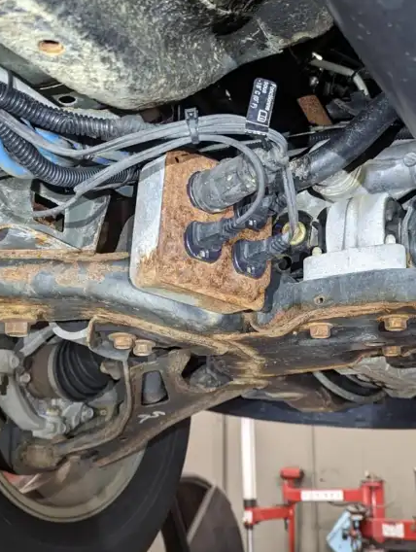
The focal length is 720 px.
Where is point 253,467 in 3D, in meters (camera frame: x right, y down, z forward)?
(0.31, 1.31, 4.90)

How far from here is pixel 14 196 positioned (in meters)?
0.92

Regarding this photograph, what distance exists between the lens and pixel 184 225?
84 centimetres

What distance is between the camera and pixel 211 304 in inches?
36.2

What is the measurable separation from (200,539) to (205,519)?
4.1 inches

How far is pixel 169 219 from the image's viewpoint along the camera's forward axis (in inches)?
32.5

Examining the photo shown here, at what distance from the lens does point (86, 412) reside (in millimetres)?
1452

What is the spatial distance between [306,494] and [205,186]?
352cm

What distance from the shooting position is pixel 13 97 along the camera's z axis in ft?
2.34

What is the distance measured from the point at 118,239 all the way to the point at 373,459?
398 cm

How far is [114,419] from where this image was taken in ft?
4.57

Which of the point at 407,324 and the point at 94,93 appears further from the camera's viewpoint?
the point at 407,324

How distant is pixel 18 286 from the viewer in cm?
96

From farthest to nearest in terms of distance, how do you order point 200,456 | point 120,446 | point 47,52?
point 200,456 > point 120,446 > point 47,52

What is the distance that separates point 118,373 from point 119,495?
402 mm

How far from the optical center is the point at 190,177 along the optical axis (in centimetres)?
84

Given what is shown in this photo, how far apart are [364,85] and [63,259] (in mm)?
451

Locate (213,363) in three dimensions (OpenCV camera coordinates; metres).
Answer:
(0.01, 0.15, 1.20)

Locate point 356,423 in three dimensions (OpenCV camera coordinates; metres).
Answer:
(0.40, 0.40, 1.93)

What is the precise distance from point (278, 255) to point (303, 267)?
8cm

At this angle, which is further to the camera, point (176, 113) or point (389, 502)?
point (389, 502)

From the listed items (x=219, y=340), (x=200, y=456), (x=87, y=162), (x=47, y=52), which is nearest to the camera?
(x=47, y=52)

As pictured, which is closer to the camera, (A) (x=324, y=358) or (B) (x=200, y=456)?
(A) (x=324, y=358)
